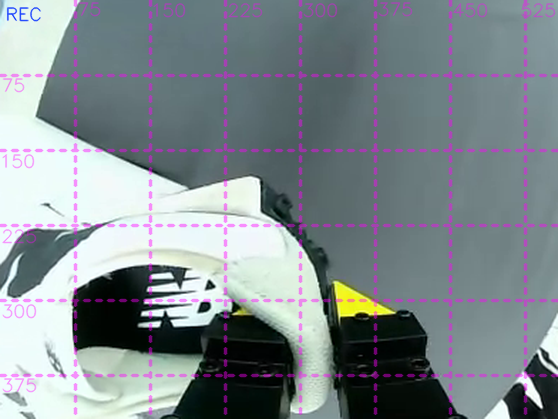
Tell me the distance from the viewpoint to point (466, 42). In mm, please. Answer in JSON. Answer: {"answer_mm": 296}
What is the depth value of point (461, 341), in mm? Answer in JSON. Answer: {"answer_mm": 381}
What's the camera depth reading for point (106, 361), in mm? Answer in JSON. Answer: {"answer_mm": 103}
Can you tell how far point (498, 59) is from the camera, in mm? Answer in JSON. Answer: {"answer_mm": 296}
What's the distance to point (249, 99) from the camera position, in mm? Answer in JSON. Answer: {"answer_mm": 328}
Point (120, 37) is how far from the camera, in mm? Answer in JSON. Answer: {"answer_mm": 319}
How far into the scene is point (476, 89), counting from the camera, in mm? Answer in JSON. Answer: {"answer_mm": 308}
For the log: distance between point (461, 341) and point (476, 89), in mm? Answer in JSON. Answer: {"answer_mm": 381}
